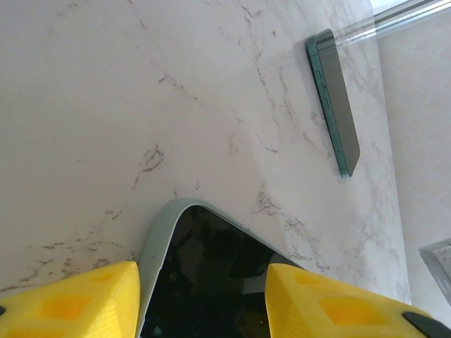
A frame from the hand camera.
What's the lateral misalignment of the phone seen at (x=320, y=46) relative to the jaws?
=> It's 10.6 cm right.
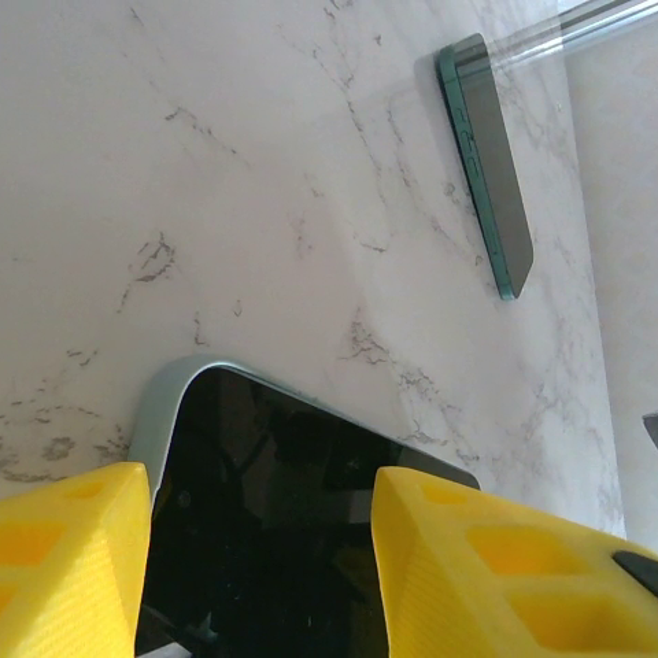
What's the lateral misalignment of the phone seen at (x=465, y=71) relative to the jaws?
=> It's 10.4 cm right.
